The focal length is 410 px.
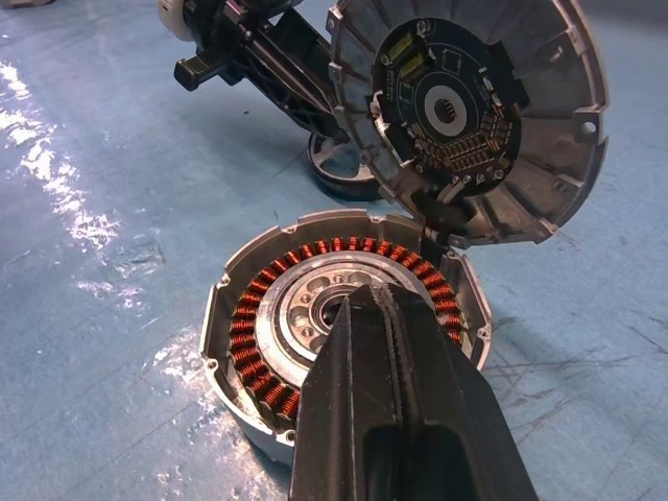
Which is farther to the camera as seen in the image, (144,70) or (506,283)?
(144,70)

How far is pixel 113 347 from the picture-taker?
0.17m

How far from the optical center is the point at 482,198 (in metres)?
0.13

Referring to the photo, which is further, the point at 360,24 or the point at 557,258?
the point at 557,258

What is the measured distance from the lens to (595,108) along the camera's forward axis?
0.09 metres

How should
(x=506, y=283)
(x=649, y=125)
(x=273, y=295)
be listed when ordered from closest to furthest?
(x=273, y=295)
(x=506, y=283)
(x=649, y=125)

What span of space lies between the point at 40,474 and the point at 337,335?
13.0 centimetres

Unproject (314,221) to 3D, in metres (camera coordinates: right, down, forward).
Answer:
(-0.006, -0.012, 0.169)

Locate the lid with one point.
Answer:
(470, 116)

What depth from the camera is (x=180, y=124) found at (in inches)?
12.08

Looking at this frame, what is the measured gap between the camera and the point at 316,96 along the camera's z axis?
0.705 ft

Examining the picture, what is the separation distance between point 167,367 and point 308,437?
120 mm

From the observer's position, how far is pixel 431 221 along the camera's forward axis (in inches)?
5.92

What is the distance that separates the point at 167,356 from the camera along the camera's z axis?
0.544ft

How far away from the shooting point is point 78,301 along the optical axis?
191 millimetres

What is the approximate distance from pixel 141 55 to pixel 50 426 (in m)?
0.39

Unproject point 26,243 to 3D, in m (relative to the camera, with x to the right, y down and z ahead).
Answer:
(-0.166, -0.005, 0.223)

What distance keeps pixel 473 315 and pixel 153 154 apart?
0.24 m
